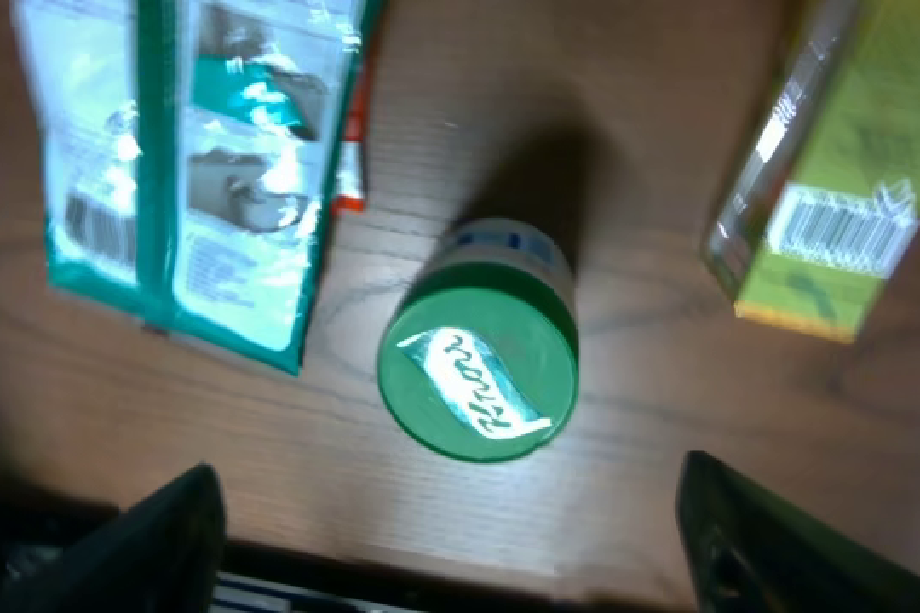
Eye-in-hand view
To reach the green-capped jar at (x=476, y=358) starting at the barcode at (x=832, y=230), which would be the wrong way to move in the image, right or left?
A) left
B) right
B) right
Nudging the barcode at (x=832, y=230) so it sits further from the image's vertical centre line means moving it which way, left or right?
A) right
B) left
A) right
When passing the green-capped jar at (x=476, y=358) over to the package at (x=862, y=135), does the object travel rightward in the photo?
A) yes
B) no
A) yes
